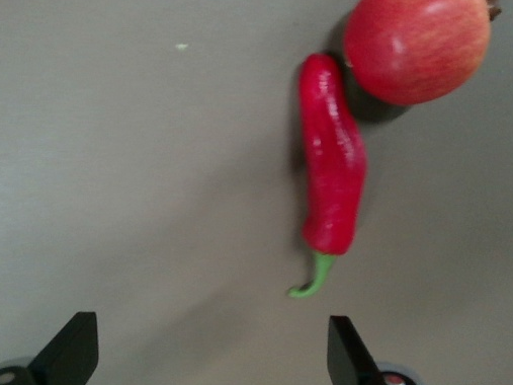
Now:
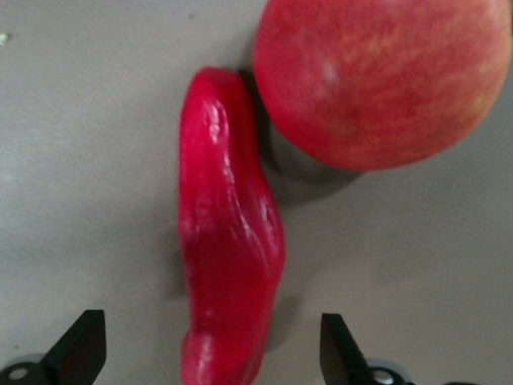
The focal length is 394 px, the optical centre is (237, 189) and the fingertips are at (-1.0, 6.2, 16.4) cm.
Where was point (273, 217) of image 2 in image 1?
[359, 139]
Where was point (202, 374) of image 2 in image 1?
[324, 238]
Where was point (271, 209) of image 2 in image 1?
[358, 134]
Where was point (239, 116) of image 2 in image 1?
[336, 80]
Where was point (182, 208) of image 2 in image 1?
[304, 138]
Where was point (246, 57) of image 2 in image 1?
[330, 46]
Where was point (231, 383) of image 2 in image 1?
[341, 242]
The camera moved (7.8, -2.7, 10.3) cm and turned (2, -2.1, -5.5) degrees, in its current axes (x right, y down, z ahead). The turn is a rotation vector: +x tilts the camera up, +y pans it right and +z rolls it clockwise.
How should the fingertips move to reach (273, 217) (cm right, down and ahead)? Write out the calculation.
Same point in image 1: (359, 139)
Lens distortion: small
Without the rotation = (359, 139) rotated by (-2, 2.1, 5.5) degrees = (378, 165)
Disparity in x = 378 − 273 = 105 px
Pixels from centre = 378 − 237 = 141 px
Depth = (focal length × move right − pixels from centre × move ahead) ÷ disparity = (394 × 7.8 − 141 × 10.3) ÷ 105 = (3073.2 − 1452.3) ÷ 105 = 1620.9 ÷ 105 = 15.4 cm
Right of the camera = (x − centre x) × depth ÷ focal length = (273 − 237) × 15.4 ÷ 394 = 1.4 cm
Down from the camera = (y − centre y) × depth ÷ focal length = (217 − 189) × 15.4 ÷ 394 = 1.1 cm
From the fingertips = (right, down, depth) − fingertips = (1.4, 1.1, 15.4) − (-1.0, 6.2, 16.4) = (2.4, -5.1, -1.0) cm
Between the fingers? no
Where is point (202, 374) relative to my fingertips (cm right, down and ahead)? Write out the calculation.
Same point in image 1: (324, 238)
Lens distortion: small
Without the rotation = (324, 238) rotated by (-2, 2.1, 5.5) degrees = (334, 261)
Disparity in x = 334 − 202 = 132 px
Pixels from centre = 334 − 237 = 97 px
Depth = (focal length × move right − pixels from centre × move ahead) ÷ disparity = (394 × 7.8 − 97 × 10.3) ÷ 132 = (3073.2 − 999.1) ÷ 132 = 2074.1 ÷ 132 = 15.7 cm
Right of the camera = (x − centre x) × depth ÷ focal length = (202 − 237) × 15.7 ÷ 394 = -1.4 cm
Down from the camera = (y − centre y) × depth ÷ focal length = (374 − 189) × 15.7 ÷ 394 = 7.4 cm
From the fingertips = (right, down, depth) − fingertips = (-1.4, 7.4, 15.7) − (-1.0, 6.2, 16.4) = (-0.4, 1.2, -0.7) cm
Between the fingers? maybe
